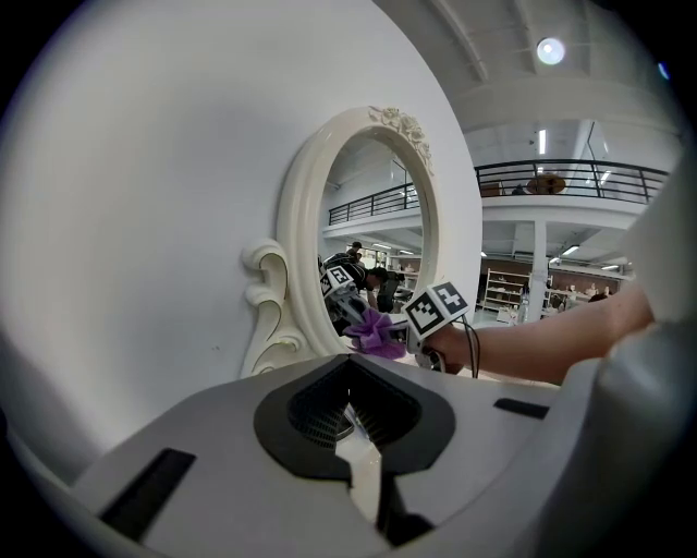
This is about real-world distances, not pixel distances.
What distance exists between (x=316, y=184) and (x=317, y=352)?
0.266 m

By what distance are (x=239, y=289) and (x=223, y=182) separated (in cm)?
15.3

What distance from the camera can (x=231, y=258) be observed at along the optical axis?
20.2 centimetres

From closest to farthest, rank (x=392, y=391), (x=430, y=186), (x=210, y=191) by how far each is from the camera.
(x=392, y=391), (x=210, y=191), (x=430, y=186)

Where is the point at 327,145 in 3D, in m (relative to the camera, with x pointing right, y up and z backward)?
(-0.033, 0.210, -0.219)

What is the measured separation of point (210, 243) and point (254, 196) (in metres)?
0.089

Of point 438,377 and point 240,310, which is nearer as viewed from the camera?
point 438,377

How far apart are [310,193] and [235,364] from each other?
0.289 metres

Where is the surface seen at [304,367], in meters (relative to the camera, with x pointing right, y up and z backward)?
(-0.025, -0.052, -0.087)

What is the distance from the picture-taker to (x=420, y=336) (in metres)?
0.235

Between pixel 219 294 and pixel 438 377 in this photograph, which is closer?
pixel 438 377

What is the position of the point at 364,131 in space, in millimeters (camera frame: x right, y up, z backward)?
(35, 309, -280)

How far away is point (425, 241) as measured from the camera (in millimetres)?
536

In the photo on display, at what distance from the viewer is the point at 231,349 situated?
212 millimetres

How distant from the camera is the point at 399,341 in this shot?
310 millimetres

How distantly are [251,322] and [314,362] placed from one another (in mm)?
187

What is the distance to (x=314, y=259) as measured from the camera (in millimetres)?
234

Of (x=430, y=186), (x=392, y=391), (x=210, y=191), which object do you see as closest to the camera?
(x=392, y=391)

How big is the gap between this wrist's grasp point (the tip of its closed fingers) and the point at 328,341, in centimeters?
17.1

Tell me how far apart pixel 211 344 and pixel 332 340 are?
0.193m

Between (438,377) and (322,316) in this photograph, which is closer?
(438,377)

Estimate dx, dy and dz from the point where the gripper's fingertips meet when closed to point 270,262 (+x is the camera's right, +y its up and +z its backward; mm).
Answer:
(-107, 73, -90)

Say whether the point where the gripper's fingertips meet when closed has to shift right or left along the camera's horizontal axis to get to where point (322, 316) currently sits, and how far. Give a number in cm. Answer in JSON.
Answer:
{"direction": "left", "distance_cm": 4.8}

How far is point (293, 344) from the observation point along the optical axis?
232mm

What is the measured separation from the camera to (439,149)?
0.511 m

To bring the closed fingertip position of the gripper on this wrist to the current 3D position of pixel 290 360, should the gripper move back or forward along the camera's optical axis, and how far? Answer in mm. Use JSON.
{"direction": "forward", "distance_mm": 129}

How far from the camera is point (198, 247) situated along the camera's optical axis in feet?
0.566
